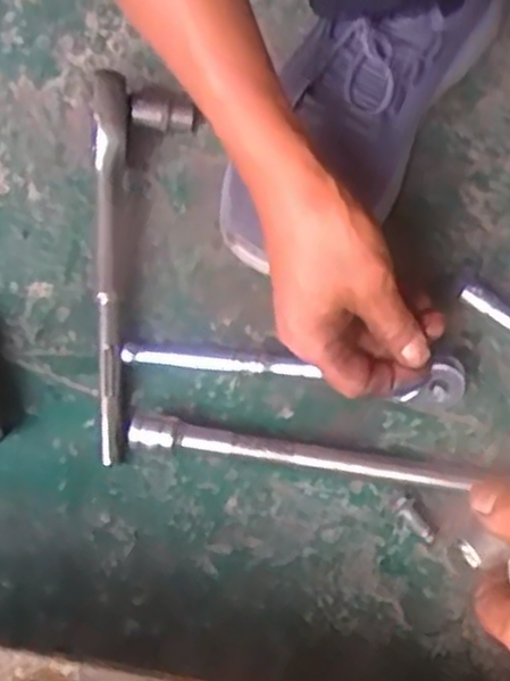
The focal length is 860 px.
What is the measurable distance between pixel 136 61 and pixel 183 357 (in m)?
0.22

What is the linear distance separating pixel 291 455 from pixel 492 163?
0.788 feet

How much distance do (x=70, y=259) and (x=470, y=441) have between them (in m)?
0.27

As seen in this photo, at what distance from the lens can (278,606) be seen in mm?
451

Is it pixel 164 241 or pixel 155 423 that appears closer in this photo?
pixel 155 423

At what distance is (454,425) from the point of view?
0.49 meters

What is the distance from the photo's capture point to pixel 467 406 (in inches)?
19.40

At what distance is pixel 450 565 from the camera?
17.75 inches

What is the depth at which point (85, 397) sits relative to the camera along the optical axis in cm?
51.3

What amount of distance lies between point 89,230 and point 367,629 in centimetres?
29.6

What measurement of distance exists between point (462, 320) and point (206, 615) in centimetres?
22.9

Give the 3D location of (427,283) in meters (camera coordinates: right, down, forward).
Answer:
(0.107, -0.035, 0.532)

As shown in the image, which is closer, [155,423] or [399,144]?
[155,423]

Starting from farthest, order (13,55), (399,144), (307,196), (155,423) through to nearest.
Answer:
(13,55), (399,144), (155,423), (307,196)

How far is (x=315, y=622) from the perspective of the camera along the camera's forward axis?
1.460ft

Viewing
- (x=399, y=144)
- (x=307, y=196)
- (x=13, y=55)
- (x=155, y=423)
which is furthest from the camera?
(x=13, y=55)

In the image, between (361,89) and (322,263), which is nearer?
(322,263)

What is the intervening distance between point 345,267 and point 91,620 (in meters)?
0.23

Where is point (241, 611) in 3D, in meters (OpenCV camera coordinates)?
(-0.008, 0.145, 0.451)

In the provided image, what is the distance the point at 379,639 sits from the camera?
0.44m

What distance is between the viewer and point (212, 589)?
45.8 centimetres

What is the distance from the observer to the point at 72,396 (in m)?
0.52

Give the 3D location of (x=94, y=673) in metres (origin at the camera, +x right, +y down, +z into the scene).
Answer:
(-0.066, 0.136, 0.345)
